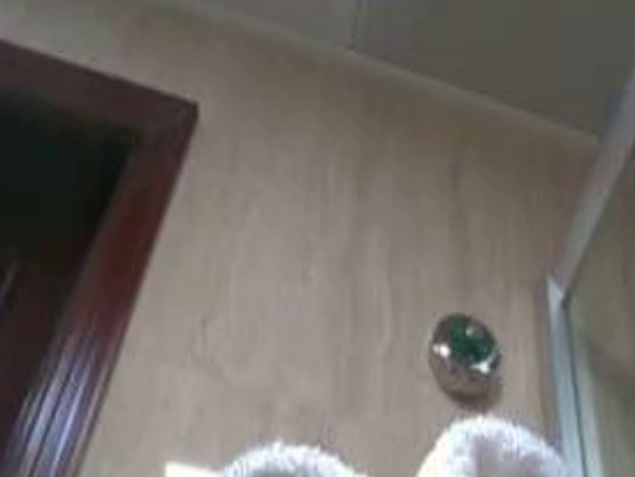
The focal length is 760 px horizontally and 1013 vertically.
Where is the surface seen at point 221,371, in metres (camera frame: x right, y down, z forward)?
(-0.109, 0.115, 0.861)

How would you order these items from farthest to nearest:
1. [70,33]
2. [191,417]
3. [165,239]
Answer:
[70,33]
[165,239]
[191,417]

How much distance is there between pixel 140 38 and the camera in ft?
4.006

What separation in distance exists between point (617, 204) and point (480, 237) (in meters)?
0.219

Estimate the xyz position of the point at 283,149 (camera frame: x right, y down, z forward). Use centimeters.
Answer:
(-4.7, -9.5, 112.5)

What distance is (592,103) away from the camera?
1.246 metres

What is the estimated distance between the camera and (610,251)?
0.935 m

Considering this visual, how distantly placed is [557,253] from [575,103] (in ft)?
0.815

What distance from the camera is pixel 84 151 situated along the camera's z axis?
1.076 metres

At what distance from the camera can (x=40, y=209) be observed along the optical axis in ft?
3.617

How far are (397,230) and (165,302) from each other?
13.43 inches

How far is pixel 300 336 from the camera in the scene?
3.001ft

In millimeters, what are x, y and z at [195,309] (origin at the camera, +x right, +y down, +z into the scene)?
(-145, 65, 912)

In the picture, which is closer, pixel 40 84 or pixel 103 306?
pixel 103 306

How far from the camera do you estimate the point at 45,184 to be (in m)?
1.098

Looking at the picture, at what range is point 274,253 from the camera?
0.993m

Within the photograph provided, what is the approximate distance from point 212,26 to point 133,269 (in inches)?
18.16

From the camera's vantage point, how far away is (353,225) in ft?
3.461

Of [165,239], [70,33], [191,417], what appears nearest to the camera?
[191,417]

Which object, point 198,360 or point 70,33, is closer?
point 198,360

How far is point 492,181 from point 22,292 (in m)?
0.694

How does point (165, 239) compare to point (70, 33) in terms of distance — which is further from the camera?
point (70, 33)

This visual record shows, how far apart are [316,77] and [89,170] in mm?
378
